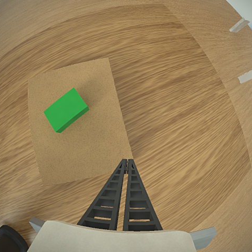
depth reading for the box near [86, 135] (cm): 17.8
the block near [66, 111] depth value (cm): 15.9
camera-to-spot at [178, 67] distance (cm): 25.2
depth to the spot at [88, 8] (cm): 100.2
